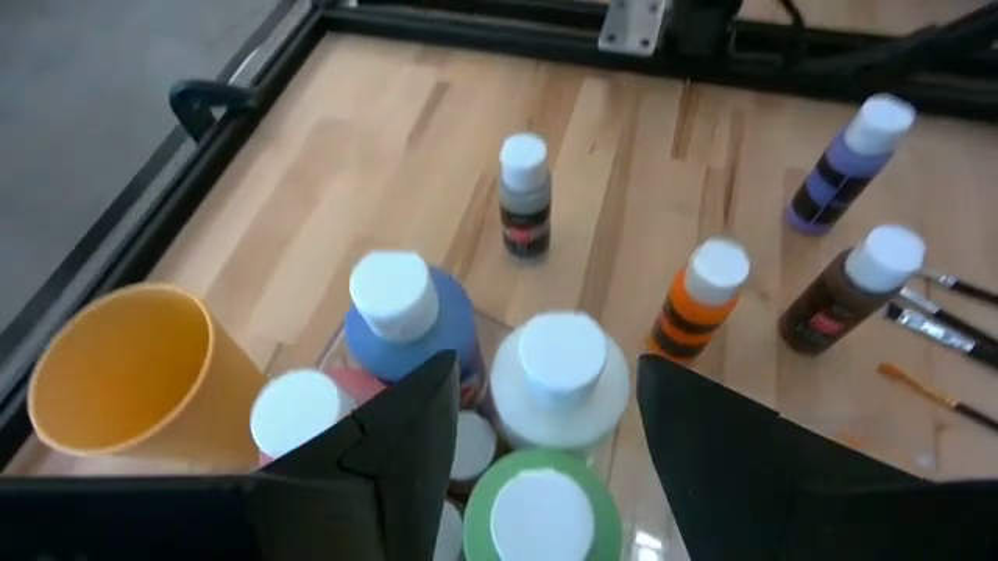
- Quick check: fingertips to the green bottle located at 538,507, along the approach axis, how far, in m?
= 0.007
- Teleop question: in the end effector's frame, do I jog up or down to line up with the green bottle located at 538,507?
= down
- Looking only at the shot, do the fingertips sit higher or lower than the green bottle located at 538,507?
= higher
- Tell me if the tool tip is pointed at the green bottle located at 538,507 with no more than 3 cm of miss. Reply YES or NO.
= NO
